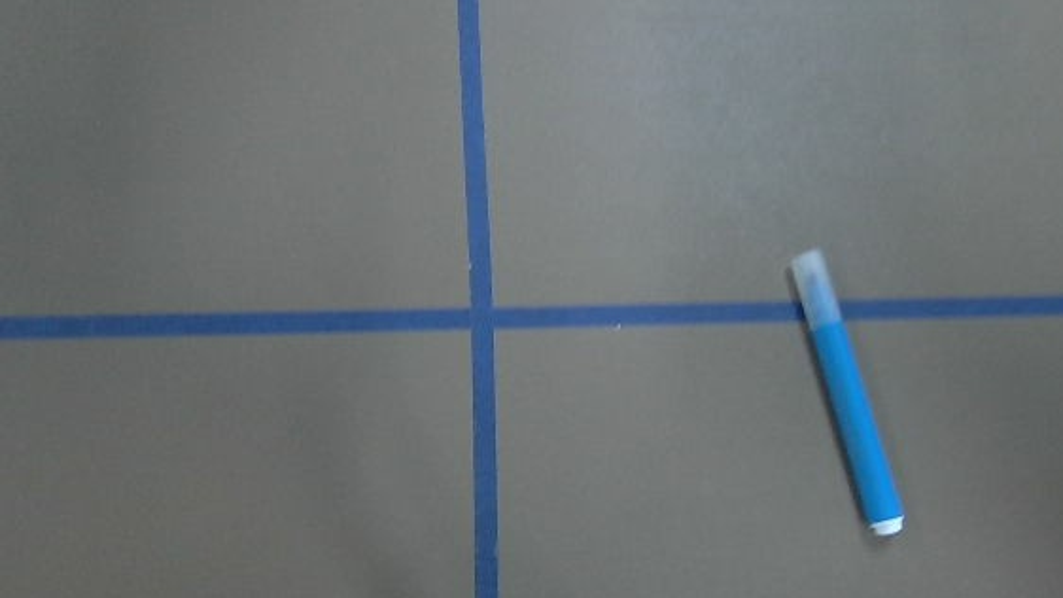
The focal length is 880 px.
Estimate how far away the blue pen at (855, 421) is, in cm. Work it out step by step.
True size ~ 15.2 cm
Opposite edges: (804, 254), (890, 534)
Size in pixels = sqrt((890 - 804)**2 + (534 - 254)**2) = 293 px
Distance = focal length * true size / size in pixels = 880 * 15.2 / 293 = 45.7 cm
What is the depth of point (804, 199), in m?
0.49
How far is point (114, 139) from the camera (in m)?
0.43
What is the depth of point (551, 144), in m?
0.47
